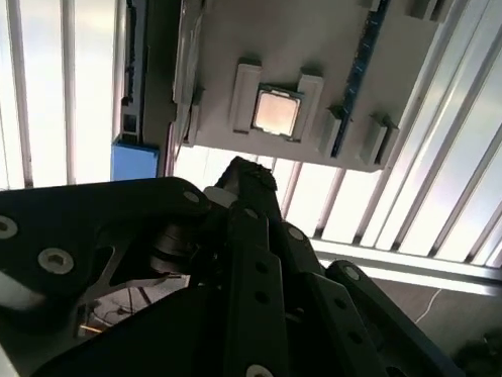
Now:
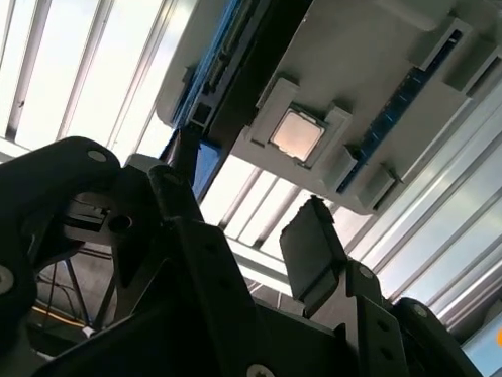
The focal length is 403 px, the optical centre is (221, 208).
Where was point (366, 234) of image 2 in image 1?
[383, 191]
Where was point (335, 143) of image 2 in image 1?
[316, 109]
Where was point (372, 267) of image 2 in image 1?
[402, 221]
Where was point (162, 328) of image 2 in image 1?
on the gripper
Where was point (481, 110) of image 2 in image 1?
[461, 30]
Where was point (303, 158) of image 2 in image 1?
[289, 133]
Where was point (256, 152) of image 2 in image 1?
[243, 140]
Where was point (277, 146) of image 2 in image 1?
[261, 128]
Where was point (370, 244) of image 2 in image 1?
[391, 198]
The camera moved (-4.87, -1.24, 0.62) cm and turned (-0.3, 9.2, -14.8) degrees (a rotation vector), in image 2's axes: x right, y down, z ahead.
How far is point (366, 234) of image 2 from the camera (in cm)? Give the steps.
Same point in image 1: (383, 191)
Lens distortion: small
With the camera's turn undone = (383, 191) rotated by (0.3, -9.2, 14.8) degrees = (312, 222)
Shift in x = 312 - 366 = -54 px
Pixels from centre = 312 - 221 = 91 px
Depth = (focal length * move right - pixels from centre * move ahead) / shift = (403 * (-4.87) - 91 * 0.62) / (-54) = (-1962.61 - 56.42) / (-54) = -2019.03 / (-54) = 37.4 cm
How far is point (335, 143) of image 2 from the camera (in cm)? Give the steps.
Same point in image 1: (316, 109)
Lens distortion: small
With the camera's turn undone = (316, 109) rotated by (0.3, -9.2, 14.8) degrees = (272, 128)
Shift in x = 272 - 335 = -63 px
Pixels from centre = 272 - 221 = 51 px
Depth = (focal length * move right - pixels from centre * move ahead) / shift = (403 * (-4.87) - 51 * 0.62) / (-63) = (-1962.61 - 31.62) / (-63) = -1994.23 / (-63) = 31.7 cm
